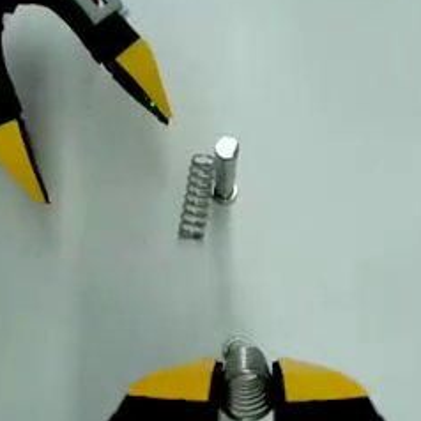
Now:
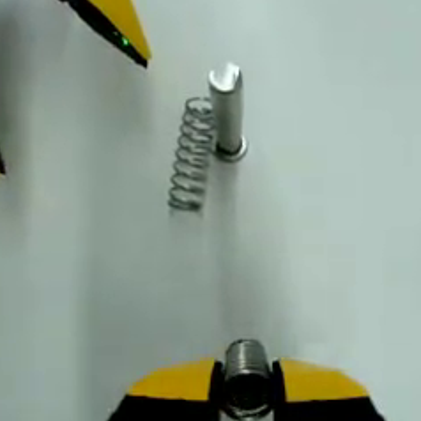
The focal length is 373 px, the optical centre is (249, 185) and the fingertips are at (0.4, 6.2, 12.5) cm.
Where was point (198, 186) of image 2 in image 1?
[201, 221]
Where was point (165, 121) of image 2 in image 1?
[177, 167]
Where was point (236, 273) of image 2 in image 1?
[228, 289]
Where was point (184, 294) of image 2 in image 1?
[185, 307]
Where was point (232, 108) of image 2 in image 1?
[229, 169]
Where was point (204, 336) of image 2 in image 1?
[202, 342]
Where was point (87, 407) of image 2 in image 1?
[87, 409]
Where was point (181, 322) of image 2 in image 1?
[181, 330]
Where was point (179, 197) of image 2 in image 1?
[186, 229]
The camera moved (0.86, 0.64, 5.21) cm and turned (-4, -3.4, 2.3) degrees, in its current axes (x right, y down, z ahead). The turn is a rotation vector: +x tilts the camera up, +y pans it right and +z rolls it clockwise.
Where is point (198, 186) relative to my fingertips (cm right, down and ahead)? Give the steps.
Match in image 1: (201, 221)
Lens distortion: small
Without the rotation = (201, 221) rotated by (4, 3.4, -2.3) degrees = (224, 196)
Disparity in x = 224 - 198 = 26 px
Pixels from centre = 224 - 249 = -25 px
Depth = (focal length * move right - pixels from centre * move ahead) / disparity = (373 * 0.86 - (-25) * 5.21) / 26 = (320.78 - (-130.25)) / 26 = 451.03 / 26 = 17.3 cm
Right of the camera = (x - centre x) * depth / focal length = (198 - 249) * 17.3 / 373 = -2.4 cm
Down from the camera = (y - centre y) * depth / focal length = (186 - 185) * 17.3 / 373 = 0.0 cm
Offset = (right, down, depth) - fingertips = (-2.4, 0.0, 17.3) - (0.4, 6.2, 12.5) = (-2.8, -6.2, 4.8) cm
Between the fingers? no
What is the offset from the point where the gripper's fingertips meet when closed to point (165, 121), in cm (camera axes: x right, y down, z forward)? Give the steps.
Match in image 1: (177, 167)
Lens distortion: small
Without the rotation = (177, 167) rotated by (4, 3.4, -2.3) degrees = (198, 144)
Disparity in x = 198 - 165 = 33 px
Pixels from centre = 198 - 249 = -51 px
Depth = (focal length * move right - pixels from centre * move ahead) / disparity = (373 * 0.86 - (-51) * 5.21) / 33 = (320.78 - (-265.71)) / 33 = 586.49 / 33 = 17.8 cm
Right of the camera = (x - centre x) * depth / focal length = (165 - 249) * 17.8 / 373 = -4.0 cm
Down from the camera = (y - centre y) * depth / focal length = (121 - 185) * 17.8 / 373 = -3.1 cm
Offset = (right, down, depth) - fingertips = (-4.0, -3.1, 17.8) - (0.4, 6.2, 12.5) = (-4.4, -9.3, 5.3) cm
Between the fingers? no
